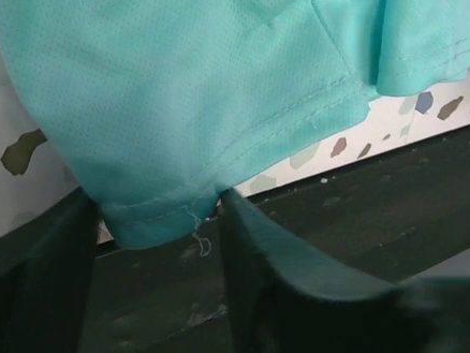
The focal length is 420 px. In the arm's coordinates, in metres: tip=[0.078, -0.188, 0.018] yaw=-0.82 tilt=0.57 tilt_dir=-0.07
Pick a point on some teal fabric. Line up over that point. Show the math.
Teal fabric: pixel (203, 18)
Going straight down, the gripper lands at: (157, 193)
Gap right in the image: about 0.015 m
Gap up in the image: about 0.060 m
Image right, in the arm's axes = (cos(yaw), sin(yaw)) = (cos(-0.82), sin(-0.82)) = (0.682, -0.731)
Image up, in the arm's axes = (-sin(yaw), cos(yaw)) = (0.731, 0.682)
Move = gap right * image right + gap up * image up = 0.015 * (0.682, -0.731) + 0.060 * (0.731, 0.682) = (0.054, 0.030) m
New position = tip + move = (0.078, -0.188) + (0.054, 0.030) = (0.132, -0.158) m
Length of the move = sqrt(0.054^2 + 0.030^2) = 0.062 m
Lined up already (within 0.02 m)? 0.062 >= 0.02, so no
